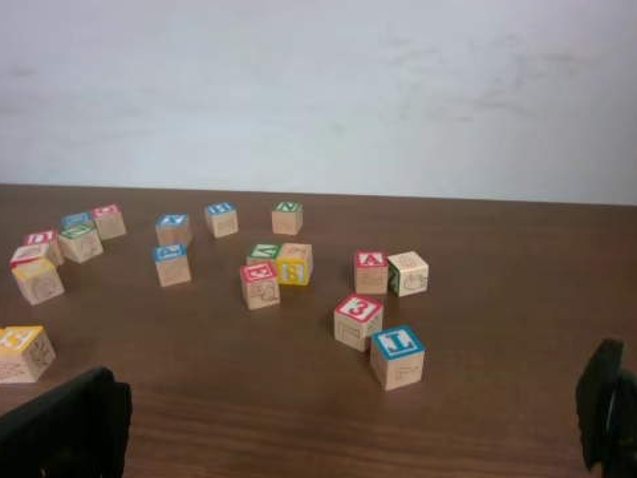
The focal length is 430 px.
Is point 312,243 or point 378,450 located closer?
point 378,450

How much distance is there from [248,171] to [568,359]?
47.3 cm

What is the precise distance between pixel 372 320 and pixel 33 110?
0.607m

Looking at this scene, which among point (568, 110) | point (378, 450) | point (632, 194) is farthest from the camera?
point (632, 194)

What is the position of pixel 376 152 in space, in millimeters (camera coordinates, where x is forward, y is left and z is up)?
(599, -81, 121)

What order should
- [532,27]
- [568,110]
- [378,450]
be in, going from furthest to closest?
1. [568,110]
2. [532,27]
3. [378,450]

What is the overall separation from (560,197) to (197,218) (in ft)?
1.650

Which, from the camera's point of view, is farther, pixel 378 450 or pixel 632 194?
pixel 632 194

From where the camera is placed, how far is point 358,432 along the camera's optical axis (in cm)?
28.6

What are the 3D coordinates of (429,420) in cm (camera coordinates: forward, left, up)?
(29.2, -7.6, -12.4)

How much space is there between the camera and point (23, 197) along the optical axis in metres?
0.657

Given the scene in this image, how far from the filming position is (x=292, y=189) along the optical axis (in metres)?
0.646

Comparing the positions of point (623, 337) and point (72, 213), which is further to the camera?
point (72, 213)

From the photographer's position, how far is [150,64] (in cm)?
58.5

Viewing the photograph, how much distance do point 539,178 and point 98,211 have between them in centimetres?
57.9

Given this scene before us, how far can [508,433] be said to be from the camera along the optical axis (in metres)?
0.280

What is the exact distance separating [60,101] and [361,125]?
43.7 cm

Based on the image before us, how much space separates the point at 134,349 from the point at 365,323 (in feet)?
0.636

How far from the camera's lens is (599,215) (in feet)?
1.828

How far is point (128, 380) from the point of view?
1.096 feet

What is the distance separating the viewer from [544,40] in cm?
50.0

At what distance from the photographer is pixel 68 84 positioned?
24.24 inches

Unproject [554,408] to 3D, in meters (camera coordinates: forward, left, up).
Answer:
(0.296, -0.166, -0.119)
